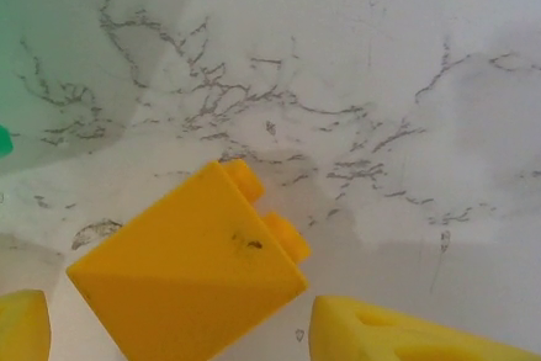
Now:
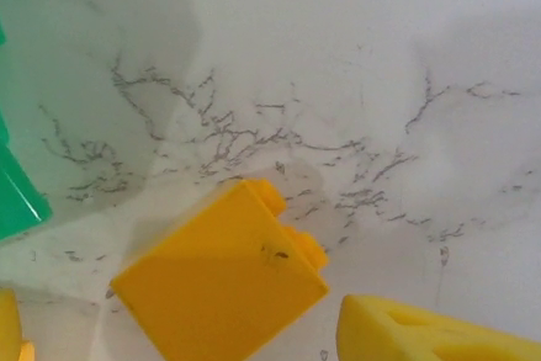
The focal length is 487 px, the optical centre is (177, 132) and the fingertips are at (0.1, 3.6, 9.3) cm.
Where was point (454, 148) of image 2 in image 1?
[468, 124]
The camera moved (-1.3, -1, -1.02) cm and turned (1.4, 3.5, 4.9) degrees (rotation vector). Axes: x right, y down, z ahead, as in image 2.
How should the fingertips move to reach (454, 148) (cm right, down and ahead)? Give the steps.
Match in image 1: (468, 124)
Lens distortion: small
With the camera's turn undone = (468, 124) rotated by (-1.4, -3.5, -4.9) degrees = (428, 113)
Parallax in y = 113 - 148 = -35 px
Pixels from centre = 113 - 132 = -19 px
Depth = (focal length * move down - pixels from centre * move ahead) / parallax = (487 * (-1) - (-19) * (-1.02)) / (-35) = (-487 - 19.38) / (-35) = -506.38 / (-35) = 14.5 cm
Right of the camera = (x - centre x) * depth / focal length = (454 - 177) * 14.5 / 487 = 8.2 cm
Down from the camera = (y - centre y) * depth / focal length = (148 - 132) * 14.5 / 487 = 0.5 cm
From the fingertips = (right, down, depth) - fingertips = (8.2, 0.5, 14.5) - (0.1, 3.6, 9.3) = (8.1, -3.1, 5.2) cm
Would the fingertips close on that exact spot? no
